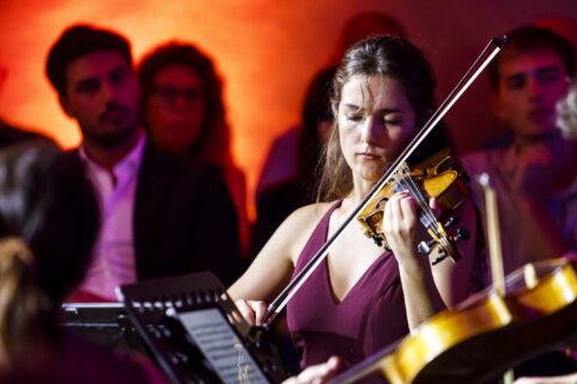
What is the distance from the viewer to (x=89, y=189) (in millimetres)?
3634

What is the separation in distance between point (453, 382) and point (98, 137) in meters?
4.87

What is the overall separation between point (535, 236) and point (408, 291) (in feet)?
11.3

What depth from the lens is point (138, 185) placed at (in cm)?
831

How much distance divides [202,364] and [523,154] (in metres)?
5.14

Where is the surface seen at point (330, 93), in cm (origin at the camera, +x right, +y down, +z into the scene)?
(11, -26, 662)

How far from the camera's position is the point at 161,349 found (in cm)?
431

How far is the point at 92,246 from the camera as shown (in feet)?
11.7

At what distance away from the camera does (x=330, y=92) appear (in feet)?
21.7

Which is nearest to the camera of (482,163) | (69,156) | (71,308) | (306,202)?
(69,156)

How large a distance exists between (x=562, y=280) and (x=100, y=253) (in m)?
4.74

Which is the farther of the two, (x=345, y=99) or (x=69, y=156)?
(x=345, y=99)

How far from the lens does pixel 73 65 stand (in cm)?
869

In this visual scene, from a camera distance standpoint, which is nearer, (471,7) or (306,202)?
(306,202)

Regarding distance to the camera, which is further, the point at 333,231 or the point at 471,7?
the point at 471,7

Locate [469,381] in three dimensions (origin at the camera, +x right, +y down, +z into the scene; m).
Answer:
(0.28, 0.30, 3.90)

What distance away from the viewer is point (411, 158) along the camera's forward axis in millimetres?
6050

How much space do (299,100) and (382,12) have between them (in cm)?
55

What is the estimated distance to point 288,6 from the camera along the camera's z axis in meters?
10.7

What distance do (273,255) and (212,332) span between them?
196 centimetres

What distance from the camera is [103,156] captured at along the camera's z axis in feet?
28.3

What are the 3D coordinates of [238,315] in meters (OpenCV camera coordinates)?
(-0.10, 0.24, 4.86)

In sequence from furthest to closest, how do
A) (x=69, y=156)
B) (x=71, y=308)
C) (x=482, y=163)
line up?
(x=482, y=163) > (x=71, y=308) > (x=69, y=156)
